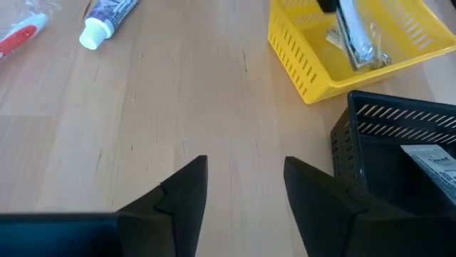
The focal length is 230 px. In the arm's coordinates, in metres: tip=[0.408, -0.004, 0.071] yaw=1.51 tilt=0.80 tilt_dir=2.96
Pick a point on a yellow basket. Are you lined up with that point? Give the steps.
Yellow basket: at (417, 38)
Going straight down, the gripper lands at: (227, 194)
Error right in the picture ≈ 0.195 m
Error up in the picture ≈ 0.155 m
Picture right, in the arm's axes = (cos(yaw), sin(yaw)) = (cos(1.51), sin(1.51)) = (0.061, 0.998)
Picture up, in the arm's axes = (-sin(yaw), cos(yaw)) = (-0.998, 0.061)
Move = error right · picture right + error up · picture up = 0.195 · (0.061, 0.998) + 0.155 · (-0.998, 0.061) = (-0.143, 0.204) m
Target = tip + move = (0.408, -0.004) + (-0.143, 0.204) = (0.265, 0.200) m
Distance to move = √((-0.143)² + 0.204²) = 0.249 m
Lined up (within 0.02 m)? 0.249 ≥ 0.02, so no
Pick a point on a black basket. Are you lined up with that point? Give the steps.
Black basket: at (385, 121)
Going straight down, the gripper lands at: (227, 194)
Error right in the picture ≈ 0.138 m
Error up in the picture ≈ 0.059 m
Picture right, in the arm's axes = (cos(yaw), sin(yaw)) = (cos(1.51), sin(1.51)) = (0.061, 0.998)
Picture up, in the arm's axes = (-sin(yaw), cos(yaw)) = (-0.998, 0.061)
Move = error right · picture right + error up · picture up = 0.138 · (0.061, 0.998) + 0.059 · (-0.998, 0.061) = (-0.050, 0.141) m
Target = tip + move = (0.408, -0.004) + (-0.050, 0.141) = (0.358, 0.137) m
Distance to move = √((-0.050)² + 0.141²) = 0.150 m
Lined up (within 0.02 m)? 0.150 ≥ 0.02, so no
